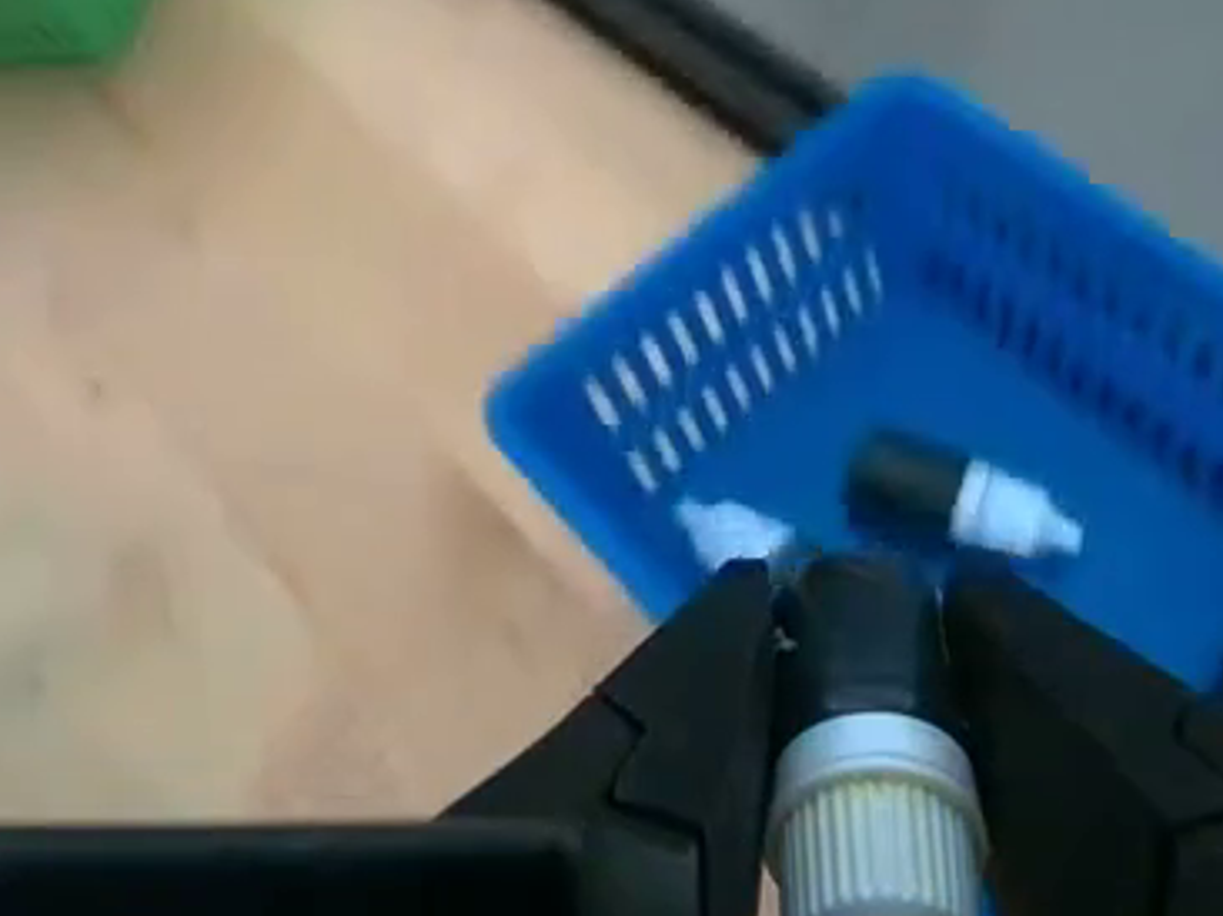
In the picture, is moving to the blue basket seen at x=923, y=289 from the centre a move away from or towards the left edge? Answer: away from
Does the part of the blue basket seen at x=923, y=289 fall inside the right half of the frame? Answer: yes
